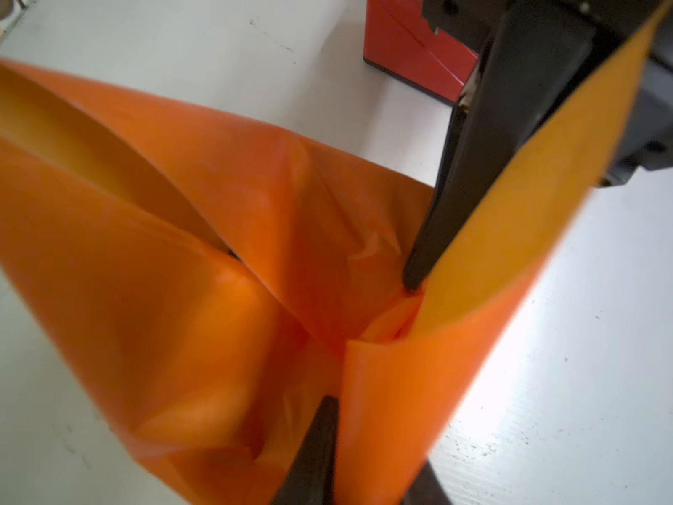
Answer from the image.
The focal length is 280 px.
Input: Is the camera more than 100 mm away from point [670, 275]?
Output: yes
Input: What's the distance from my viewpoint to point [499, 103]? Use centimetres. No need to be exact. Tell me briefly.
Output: The depth of point [499, 103] is 7 cm.
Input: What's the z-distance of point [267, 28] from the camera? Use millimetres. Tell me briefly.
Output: Relative to the camera, point [267, 28] sits at a depth of 307 mm.
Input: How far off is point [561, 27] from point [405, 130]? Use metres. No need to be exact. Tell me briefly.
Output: The real-world distance between point [405, 130] and point [561, 27] is approximately 0.22 m.
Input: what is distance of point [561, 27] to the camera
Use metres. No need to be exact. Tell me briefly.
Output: In camera coordinates, point [561, 27] has a depth of 0.06 m.
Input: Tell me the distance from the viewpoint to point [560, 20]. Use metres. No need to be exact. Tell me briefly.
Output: In camera coordinates, point [560, 20] has a depth of 0.06 m.
